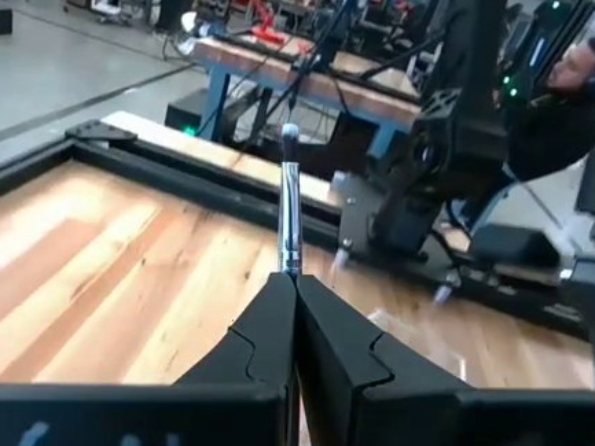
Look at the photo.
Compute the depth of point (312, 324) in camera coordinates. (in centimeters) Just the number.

8.4

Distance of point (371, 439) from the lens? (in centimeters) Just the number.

5.8

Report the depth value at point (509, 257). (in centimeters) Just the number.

29.1

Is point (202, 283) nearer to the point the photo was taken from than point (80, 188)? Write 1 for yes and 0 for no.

1

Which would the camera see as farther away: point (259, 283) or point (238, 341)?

point (259, 283)

